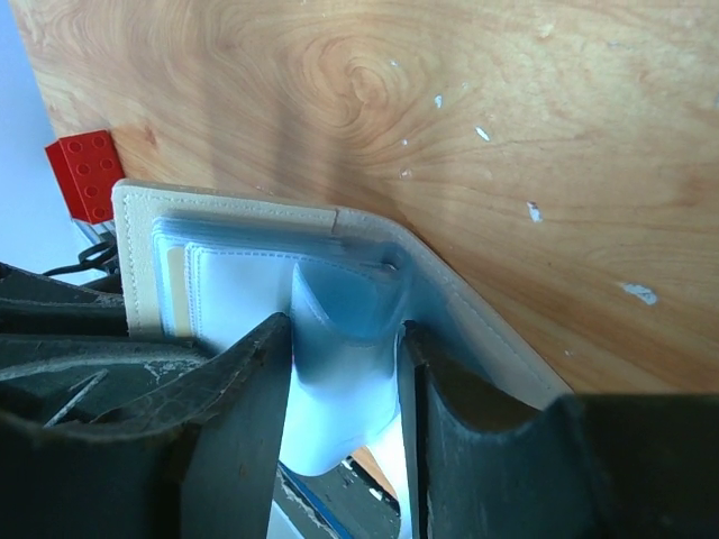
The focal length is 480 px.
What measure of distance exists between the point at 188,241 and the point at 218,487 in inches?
2.88

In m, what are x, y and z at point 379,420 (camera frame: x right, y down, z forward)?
(0.006, 0.048, 0.155)

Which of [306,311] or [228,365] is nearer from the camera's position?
[228,365]

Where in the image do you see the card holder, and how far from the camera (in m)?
(228, 209), 0.130 m

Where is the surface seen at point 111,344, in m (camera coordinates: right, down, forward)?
(-0.079, 0.024, 0.154)

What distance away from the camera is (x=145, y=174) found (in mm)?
321

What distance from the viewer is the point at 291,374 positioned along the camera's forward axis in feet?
0.495

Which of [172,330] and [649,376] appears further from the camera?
[172,330]

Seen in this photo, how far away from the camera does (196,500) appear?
0.222 feet

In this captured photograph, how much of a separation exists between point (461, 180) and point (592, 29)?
0.141ft

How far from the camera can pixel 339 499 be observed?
257 millimetres

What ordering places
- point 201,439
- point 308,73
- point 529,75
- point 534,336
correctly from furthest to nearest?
point 308,73, point 534,336, point 529,75, point 201,439

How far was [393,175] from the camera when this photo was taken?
135 mm

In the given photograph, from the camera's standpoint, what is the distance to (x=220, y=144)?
0.703 ft

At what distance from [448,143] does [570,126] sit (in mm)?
31

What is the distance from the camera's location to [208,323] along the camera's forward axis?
0.492 ft

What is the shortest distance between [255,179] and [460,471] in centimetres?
16.5

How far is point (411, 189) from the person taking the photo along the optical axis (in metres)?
0.131
